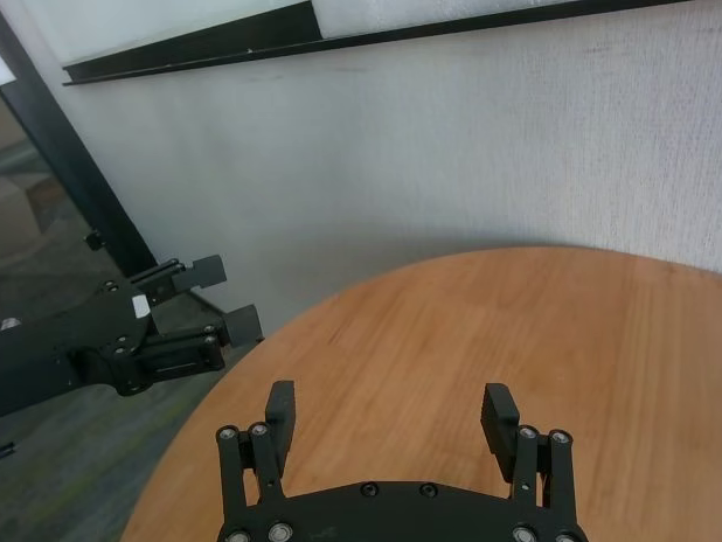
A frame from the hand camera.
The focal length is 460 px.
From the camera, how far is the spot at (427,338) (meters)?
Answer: 0.463 m
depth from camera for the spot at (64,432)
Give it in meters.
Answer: 1.719 m
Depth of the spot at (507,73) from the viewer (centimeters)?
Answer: 45.7 cm
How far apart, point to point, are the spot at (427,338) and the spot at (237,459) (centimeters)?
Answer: 34.5 cm
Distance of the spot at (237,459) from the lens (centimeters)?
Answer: 13.4 cm
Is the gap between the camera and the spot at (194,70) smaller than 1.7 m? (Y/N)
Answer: Y
